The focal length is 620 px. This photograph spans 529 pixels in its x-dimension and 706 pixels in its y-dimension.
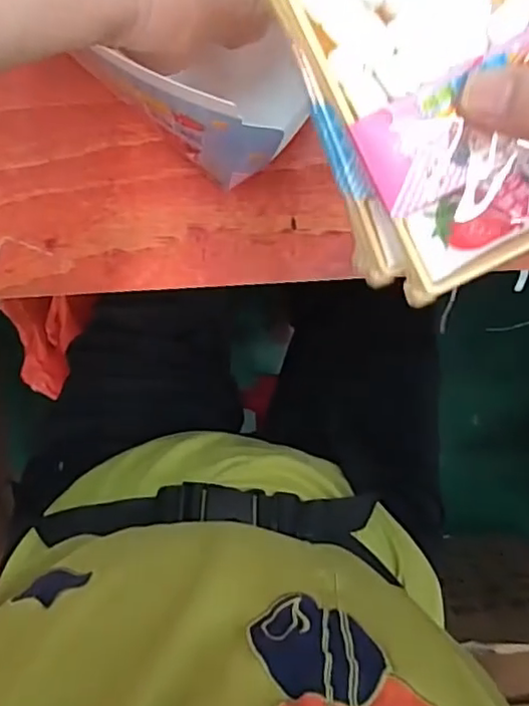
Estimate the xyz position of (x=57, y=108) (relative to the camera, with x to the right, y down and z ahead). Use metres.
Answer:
(-0.131, -0.155, 0.374)

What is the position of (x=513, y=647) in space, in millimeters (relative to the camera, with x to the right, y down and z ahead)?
(302, 353, 803)

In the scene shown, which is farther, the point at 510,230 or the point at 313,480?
the point at 313,480

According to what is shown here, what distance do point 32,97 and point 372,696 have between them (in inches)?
14.57

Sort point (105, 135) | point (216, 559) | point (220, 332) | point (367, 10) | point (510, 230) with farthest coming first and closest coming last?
1. point (220, 332)
2. point (105, 135)
3. point (216, 559)
4. point (510, 230)
5. point (367, 10)

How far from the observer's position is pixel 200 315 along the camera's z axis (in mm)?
586

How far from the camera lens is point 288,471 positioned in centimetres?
45.4

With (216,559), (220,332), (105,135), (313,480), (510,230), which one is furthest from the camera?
(220,332)

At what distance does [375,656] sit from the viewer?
29.3cm

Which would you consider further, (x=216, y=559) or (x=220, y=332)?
(x=220, y=332)

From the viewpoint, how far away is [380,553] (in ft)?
1.559

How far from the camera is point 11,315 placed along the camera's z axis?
538mm

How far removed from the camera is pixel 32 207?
38.4cm

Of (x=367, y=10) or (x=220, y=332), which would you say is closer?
(x=367, y=10)

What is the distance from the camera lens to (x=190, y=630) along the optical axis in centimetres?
27.9

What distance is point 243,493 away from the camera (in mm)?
431

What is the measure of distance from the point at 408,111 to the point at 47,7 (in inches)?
4.99

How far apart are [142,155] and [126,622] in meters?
0.266

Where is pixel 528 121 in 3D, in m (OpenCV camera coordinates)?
(0.082, -0.074, 0.191)

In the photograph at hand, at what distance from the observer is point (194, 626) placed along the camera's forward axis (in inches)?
11.11

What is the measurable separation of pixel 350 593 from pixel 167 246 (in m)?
0.229

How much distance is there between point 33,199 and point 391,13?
0.882 ft

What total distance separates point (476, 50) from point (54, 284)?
28.6 cm
